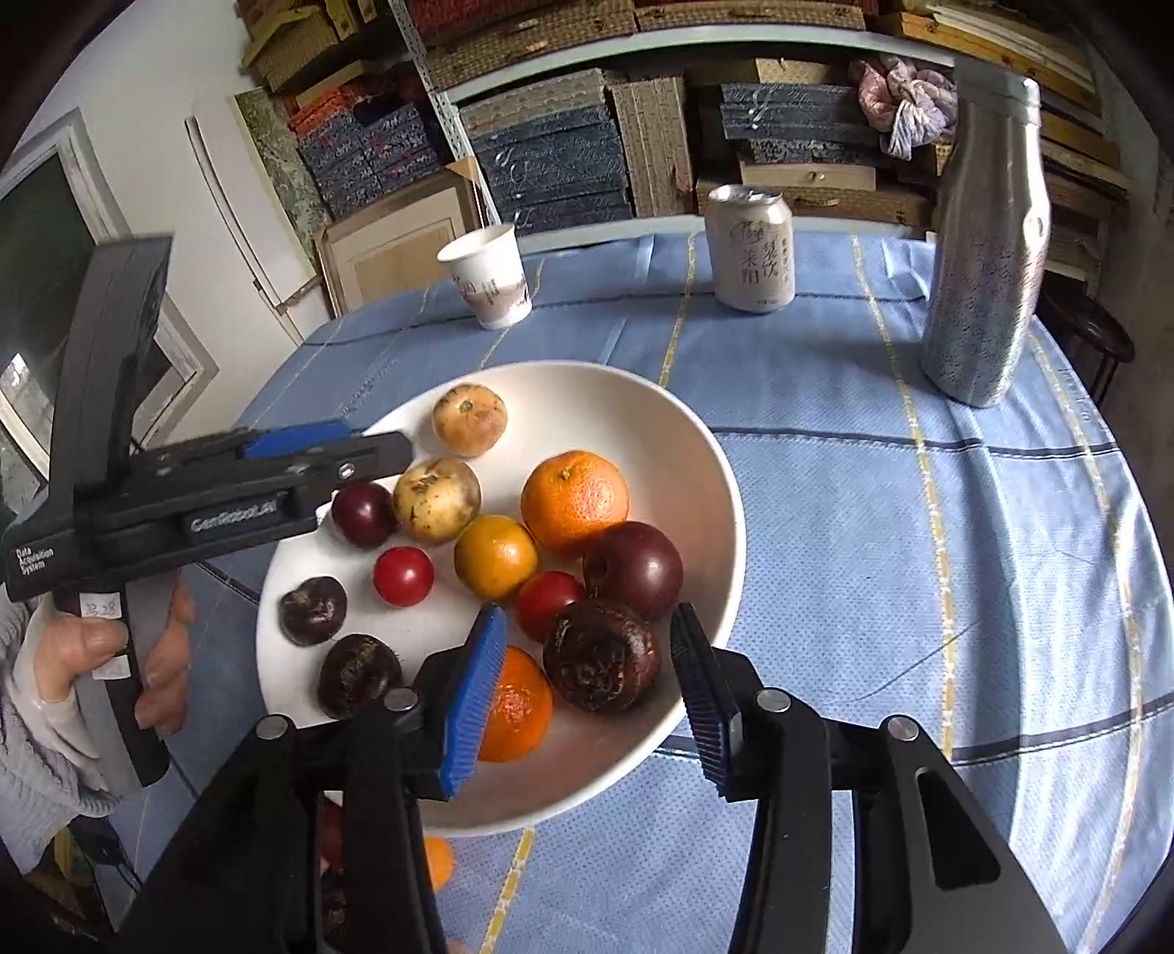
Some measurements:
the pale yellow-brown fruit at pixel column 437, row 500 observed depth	20.9 cm
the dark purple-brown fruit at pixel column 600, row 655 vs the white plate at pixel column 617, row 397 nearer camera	the dark purple-brown fruit
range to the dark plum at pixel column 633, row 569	15.5 cm
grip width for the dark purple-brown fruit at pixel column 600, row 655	3.7 cm
